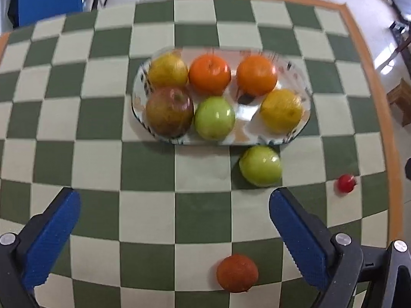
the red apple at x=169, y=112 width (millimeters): 62
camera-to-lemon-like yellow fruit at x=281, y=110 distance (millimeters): 283
